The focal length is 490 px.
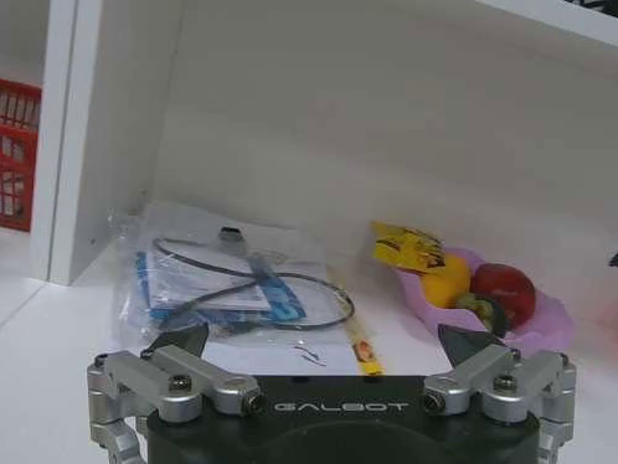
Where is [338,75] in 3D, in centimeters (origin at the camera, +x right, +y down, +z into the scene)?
(3.5, -19.0, 58.3)

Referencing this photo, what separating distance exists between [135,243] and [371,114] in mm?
318

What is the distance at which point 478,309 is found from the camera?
19.90 inches

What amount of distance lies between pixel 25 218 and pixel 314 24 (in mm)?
380

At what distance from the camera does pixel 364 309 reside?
551 millimetres

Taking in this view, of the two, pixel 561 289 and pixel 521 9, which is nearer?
pixel 521 9

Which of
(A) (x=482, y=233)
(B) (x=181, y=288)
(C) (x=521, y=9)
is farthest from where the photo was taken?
(A) (x=482, y=233)

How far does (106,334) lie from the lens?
388mm

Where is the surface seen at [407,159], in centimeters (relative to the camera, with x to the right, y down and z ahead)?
(12.6, -9.3, 62.2)

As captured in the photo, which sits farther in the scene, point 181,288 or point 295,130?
point 295,130

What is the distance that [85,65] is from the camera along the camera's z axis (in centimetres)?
35.9

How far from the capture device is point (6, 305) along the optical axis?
15.17 inches

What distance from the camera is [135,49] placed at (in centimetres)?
43.6

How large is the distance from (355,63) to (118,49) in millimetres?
284

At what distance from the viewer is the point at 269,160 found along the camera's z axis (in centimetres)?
62.3

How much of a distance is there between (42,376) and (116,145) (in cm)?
22.0

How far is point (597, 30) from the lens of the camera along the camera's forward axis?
35.3cm

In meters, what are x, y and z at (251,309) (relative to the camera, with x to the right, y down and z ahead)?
(-0.052, 0.069, 0.436)

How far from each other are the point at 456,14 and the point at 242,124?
27.8cm

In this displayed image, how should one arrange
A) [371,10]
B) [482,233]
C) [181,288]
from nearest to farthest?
[181,288] < [371,10] < [482,233]

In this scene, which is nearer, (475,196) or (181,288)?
(181,288)

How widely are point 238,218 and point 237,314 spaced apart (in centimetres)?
24.2

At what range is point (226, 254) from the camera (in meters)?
0.500
